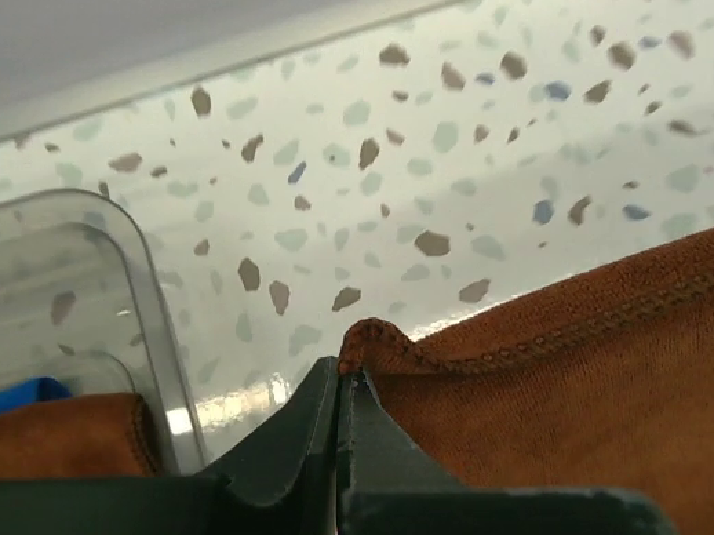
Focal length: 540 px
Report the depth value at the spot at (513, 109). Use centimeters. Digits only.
34.2
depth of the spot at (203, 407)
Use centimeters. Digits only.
31.5
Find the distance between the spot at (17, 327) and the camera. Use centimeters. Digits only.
32.8
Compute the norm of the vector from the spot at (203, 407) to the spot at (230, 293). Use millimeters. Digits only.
69
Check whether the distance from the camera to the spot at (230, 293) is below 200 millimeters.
No
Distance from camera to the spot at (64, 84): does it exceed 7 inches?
Yes
